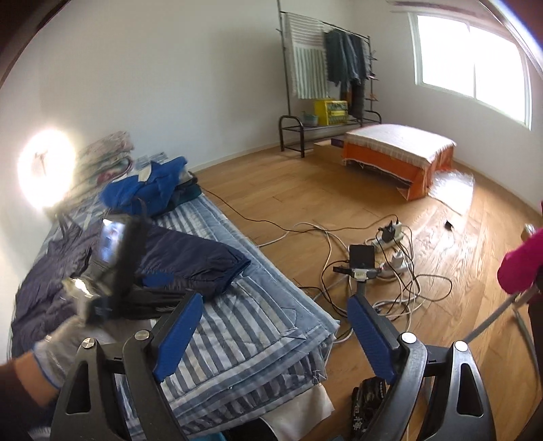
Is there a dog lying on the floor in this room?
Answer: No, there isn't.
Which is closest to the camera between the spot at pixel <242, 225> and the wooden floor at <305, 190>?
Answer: the spot at pixel <242, 225>
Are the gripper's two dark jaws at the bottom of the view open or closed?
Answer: The gripper is open, with its jaws apart.
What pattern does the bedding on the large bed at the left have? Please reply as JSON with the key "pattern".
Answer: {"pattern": "striped"}
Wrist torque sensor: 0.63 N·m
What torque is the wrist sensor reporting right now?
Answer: The wrist torque sensor reads 0.63 N·m.
